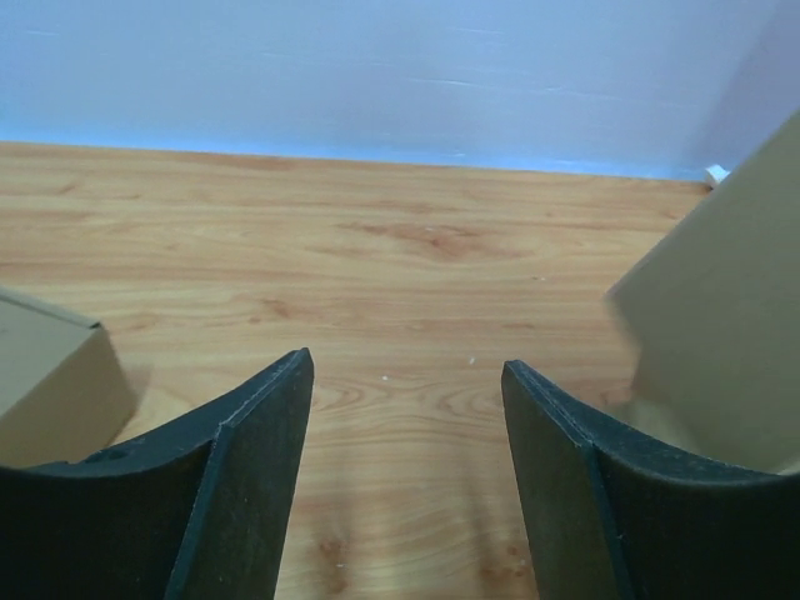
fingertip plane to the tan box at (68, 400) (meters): 0.03
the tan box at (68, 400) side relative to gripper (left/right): left
